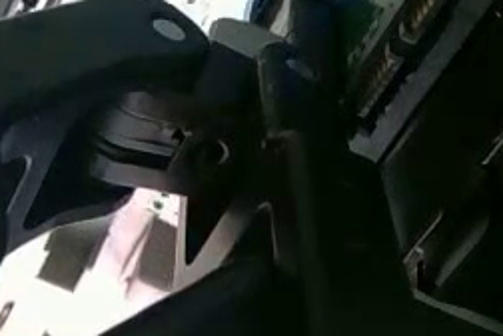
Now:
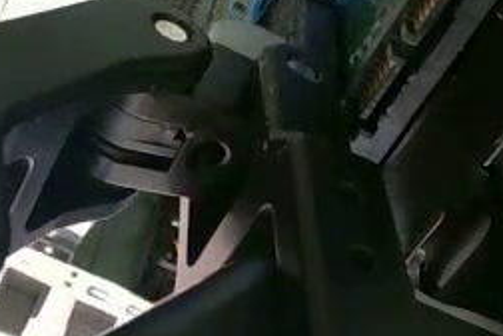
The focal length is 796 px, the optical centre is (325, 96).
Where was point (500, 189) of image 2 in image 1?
on the gripper
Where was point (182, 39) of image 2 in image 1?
on the gripper
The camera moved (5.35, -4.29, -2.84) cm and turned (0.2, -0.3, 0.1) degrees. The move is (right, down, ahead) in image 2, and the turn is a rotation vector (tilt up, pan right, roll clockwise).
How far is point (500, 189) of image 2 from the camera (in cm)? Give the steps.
Match in image 1: it moves with the camera, so can't triangulate
Estimated depth ≈ 12.6 cm
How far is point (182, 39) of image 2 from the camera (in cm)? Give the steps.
Match in image 1: it moves with the camera, so can't triangulate
Estimated depth ≈ 11.0 cm
